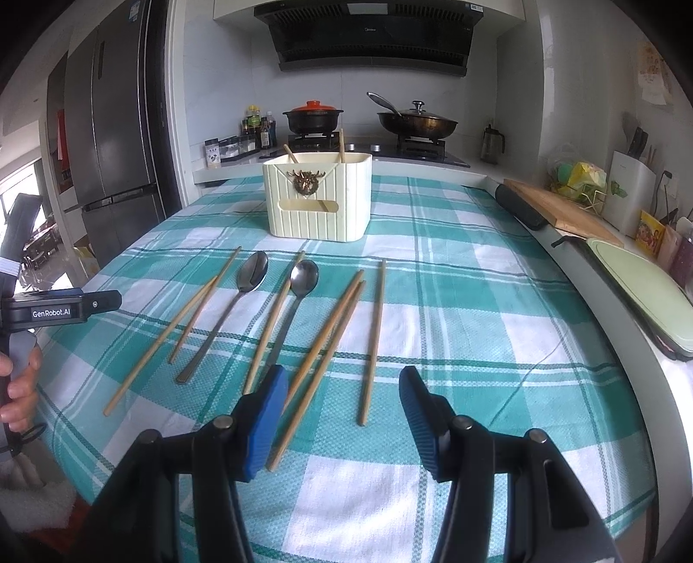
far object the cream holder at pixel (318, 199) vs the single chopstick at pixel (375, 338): cream holder
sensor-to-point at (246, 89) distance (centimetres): 98.3
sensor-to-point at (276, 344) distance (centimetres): 24.5
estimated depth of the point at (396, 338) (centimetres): 25.1
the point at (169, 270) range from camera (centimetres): 36.0
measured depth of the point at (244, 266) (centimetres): 33.1
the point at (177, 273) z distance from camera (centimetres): 35.1
